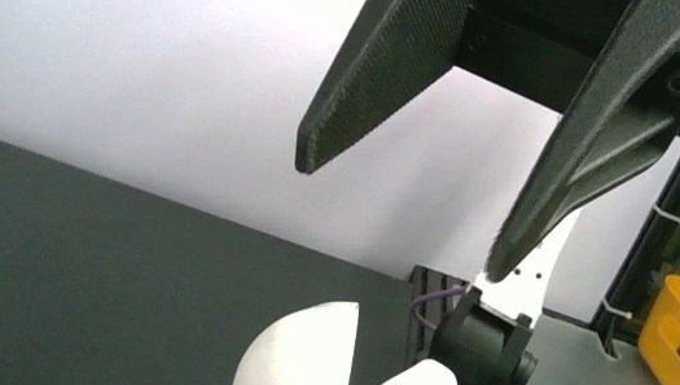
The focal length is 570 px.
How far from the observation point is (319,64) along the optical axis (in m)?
0.746

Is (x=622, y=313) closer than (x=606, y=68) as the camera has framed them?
No

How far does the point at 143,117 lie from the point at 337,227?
0.307 meters

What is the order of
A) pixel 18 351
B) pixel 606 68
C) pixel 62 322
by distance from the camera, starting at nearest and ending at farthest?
pixel 606 68 < pixel 18 351 < pixel 62 322

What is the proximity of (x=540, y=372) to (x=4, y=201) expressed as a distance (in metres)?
0.661

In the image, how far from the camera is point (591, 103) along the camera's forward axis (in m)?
0.101

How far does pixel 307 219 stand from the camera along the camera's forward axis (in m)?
0.819

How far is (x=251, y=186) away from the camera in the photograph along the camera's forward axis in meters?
0.814

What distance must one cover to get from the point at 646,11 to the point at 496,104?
65.0 cm

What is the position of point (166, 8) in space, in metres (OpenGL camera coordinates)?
(-0.223, 0.239, -0.752)

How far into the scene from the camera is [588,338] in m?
0.778

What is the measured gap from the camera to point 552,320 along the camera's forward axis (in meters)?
0.794

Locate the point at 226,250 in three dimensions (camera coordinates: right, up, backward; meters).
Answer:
(-0.140, -0.072, -0.730)

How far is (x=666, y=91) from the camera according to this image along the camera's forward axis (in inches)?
5.27

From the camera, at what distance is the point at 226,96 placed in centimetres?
77.9

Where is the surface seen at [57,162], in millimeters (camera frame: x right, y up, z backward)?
(-380, 42, -810)

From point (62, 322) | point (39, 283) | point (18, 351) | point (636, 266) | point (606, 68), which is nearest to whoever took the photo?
point (606, 68)

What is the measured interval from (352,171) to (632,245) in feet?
1.354

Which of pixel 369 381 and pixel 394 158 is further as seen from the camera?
pixel 394 158

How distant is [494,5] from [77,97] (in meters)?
0.778

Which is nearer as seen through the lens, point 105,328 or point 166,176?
point 105,328

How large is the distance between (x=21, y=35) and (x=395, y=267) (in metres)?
0.600

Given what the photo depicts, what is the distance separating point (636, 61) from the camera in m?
0.100
